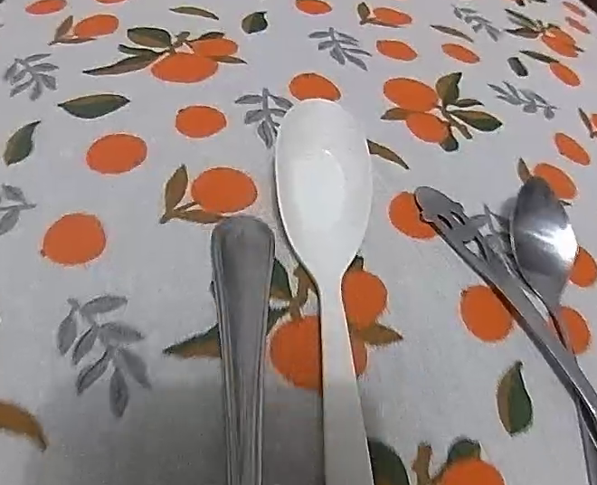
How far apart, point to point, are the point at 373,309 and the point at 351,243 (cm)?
2.2 cm
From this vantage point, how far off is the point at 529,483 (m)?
0.141 m
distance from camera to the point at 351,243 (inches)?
6.9 in
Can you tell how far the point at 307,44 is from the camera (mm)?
255 mm
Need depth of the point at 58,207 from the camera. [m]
0.174 m
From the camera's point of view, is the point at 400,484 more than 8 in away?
no
